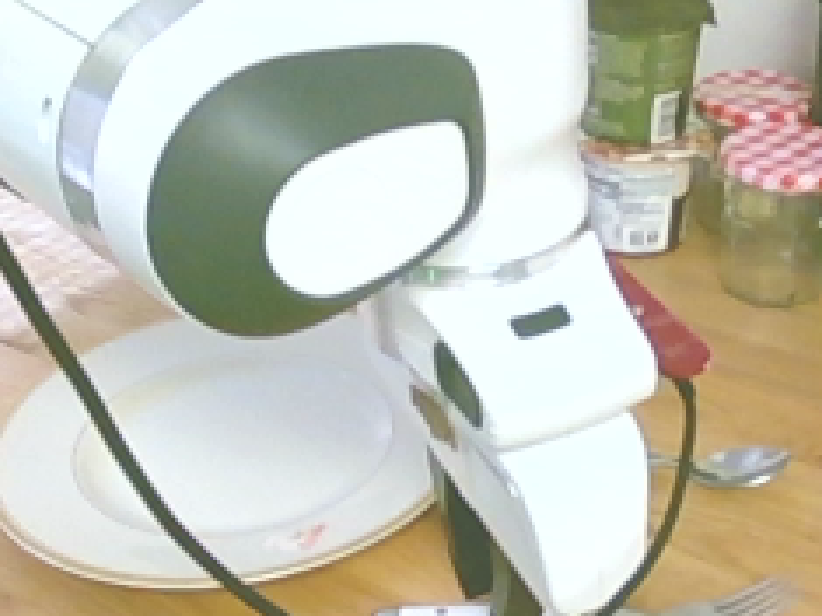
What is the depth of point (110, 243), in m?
0.401
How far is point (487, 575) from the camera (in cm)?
64.4
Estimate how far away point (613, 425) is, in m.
0.476
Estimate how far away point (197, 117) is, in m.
0.359
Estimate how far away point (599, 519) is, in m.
0.479
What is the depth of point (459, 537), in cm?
62.1
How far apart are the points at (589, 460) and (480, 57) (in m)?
0.136
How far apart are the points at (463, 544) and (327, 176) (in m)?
0.273
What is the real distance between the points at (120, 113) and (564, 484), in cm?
18.2
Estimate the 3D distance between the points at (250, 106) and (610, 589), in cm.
21.6
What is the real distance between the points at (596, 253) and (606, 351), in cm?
4.6
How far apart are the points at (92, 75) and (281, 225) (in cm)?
7.1
